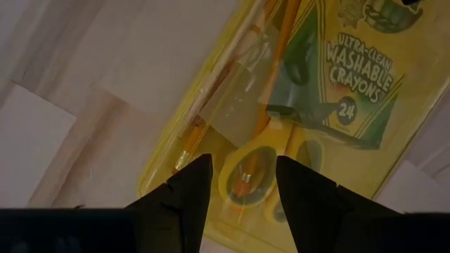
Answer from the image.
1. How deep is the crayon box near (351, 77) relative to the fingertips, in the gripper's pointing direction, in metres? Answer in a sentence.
The axial distance from the jaws to the crayon box near (351, 77) is 0.042 metres.
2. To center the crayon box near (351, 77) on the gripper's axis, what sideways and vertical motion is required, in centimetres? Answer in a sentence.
In gripper coordinates, pointing the fingers straight at the crayon box near (351, 77) calls for a shift of 6.5 centimetres to the right and 3.8 centimetres up.
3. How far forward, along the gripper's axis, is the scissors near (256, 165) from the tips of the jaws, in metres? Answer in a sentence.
Along the tool axis, the scissors near (256, 165) sits beyond the tool tip by 0.052 metres.
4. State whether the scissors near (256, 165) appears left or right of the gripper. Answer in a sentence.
For alignment with the scissors near (256, 165), the direction of travel is right.
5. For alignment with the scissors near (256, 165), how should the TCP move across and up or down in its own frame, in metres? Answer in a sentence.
To center the scissors near (256, 165) on the tool axis, the gripper moves 0.012 metres to the right and 0.027 metres down.
